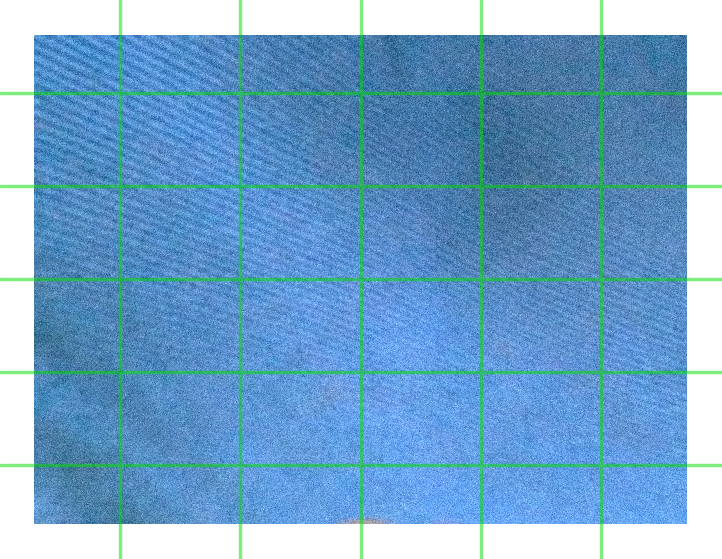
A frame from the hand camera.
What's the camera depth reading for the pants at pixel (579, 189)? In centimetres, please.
14.1 centimetres.
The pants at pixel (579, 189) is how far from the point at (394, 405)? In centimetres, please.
5.2 centimetres or so.
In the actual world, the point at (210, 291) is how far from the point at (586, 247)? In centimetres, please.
Approximately 6.8 centimetres.
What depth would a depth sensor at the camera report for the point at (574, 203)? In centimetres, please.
14.1 centimetres, roughly.
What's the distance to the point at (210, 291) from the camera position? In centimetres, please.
Roughly 13.5 centimetres from the viewpoint.
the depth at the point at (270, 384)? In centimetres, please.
It's about 14.1 centimetres away.
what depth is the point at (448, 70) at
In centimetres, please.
The camera is 13.2 centimetres from the point at (448, 70).
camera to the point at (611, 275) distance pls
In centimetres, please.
The camera is 14.6 centimetres from the point at (611, 275).
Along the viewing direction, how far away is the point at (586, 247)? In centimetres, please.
Maybe 14.4 centimetres.
